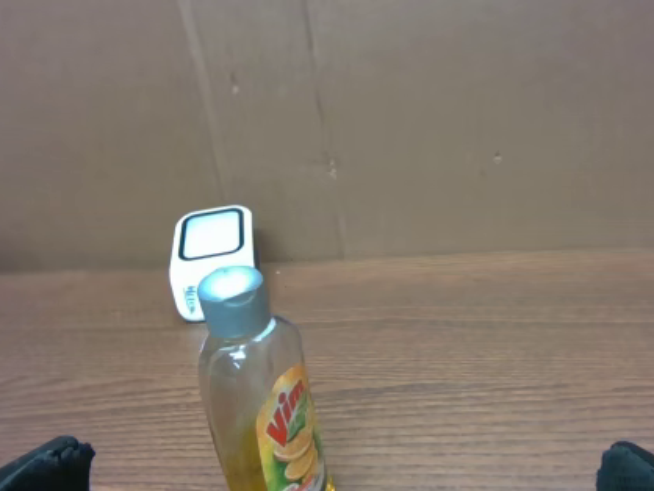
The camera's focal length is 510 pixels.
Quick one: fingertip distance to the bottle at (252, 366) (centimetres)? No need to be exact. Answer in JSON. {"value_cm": 15}
